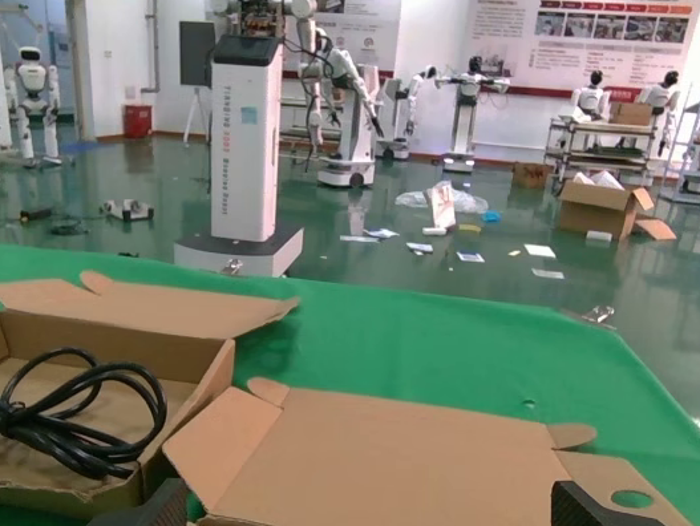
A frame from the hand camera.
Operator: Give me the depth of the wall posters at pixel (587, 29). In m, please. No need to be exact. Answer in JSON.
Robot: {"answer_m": 6.3}
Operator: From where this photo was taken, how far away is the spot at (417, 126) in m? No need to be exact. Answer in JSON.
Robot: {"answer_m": 6.8}
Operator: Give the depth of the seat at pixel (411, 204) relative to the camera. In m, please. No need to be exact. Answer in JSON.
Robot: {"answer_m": null}
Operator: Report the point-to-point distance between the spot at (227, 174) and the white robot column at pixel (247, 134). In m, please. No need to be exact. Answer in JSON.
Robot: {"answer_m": 0.2}
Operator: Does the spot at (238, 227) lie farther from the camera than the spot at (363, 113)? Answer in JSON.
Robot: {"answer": false}
